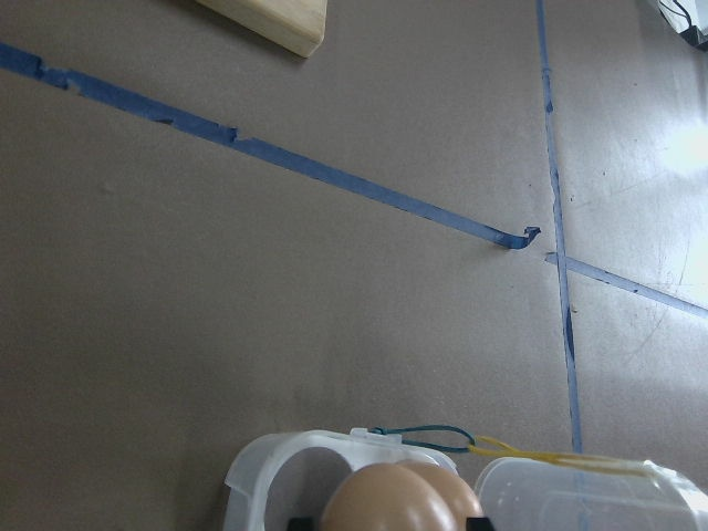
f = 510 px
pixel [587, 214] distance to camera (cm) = 43.6
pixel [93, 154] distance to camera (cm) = 20.3
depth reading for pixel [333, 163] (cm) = 27.8
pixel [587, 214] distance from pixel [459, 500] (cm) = 33.2
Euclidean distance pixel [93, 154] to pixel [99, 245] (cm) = 3.7
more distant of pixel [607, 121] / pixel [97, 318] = pixel [607, 121]
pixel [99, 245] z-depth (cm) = 19.7
